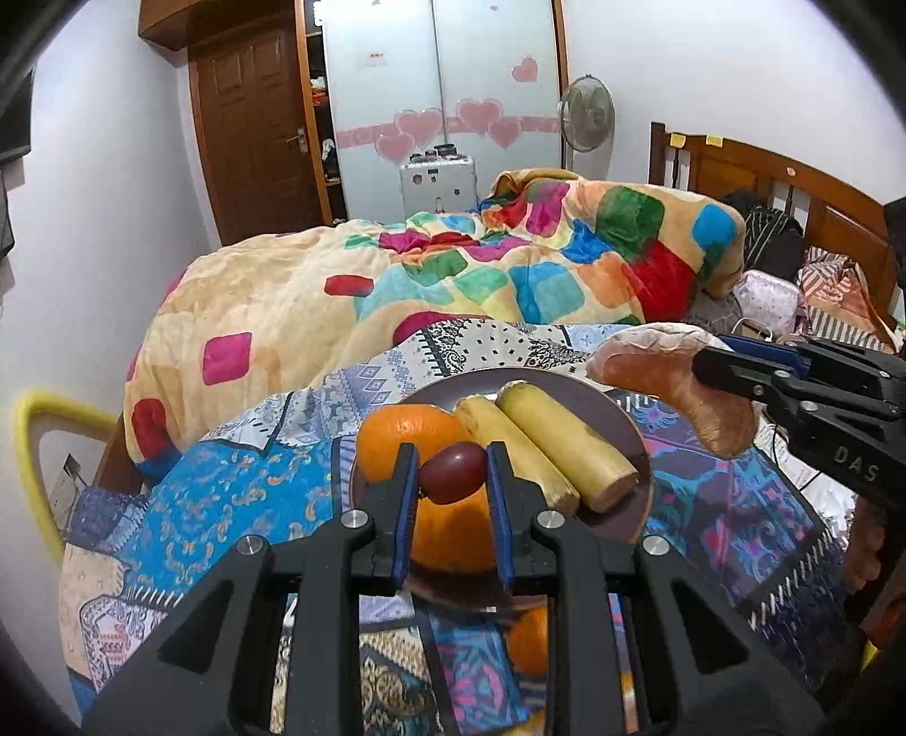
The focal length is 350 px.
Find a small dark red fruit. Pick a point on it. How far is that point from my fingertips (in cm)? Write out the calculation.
Where the fingertips would meet: at (453, 456), depth ≈ 13.1 cm
Small dark red fruit: at (453, 472), depth ≈ 11.4 cm
Forward = object depth - fingertip depth = 11.4 - 13.1 = -1.7 cm
Right of the fingertips ≈ 0.0 cm
Down from the fingertips ≈ 0.1 cm
Total distance = √(forward² + right² + down²) = √((-1.7)² + 0.0² + 0.1²) = 1.7 cm
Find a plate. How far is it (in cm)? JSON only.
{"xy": [632, 433], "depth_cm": 21.5}
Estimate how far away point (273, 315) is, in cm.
48.9
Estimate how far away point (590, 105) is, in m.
1.247
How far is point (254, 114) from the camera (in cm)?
163.2
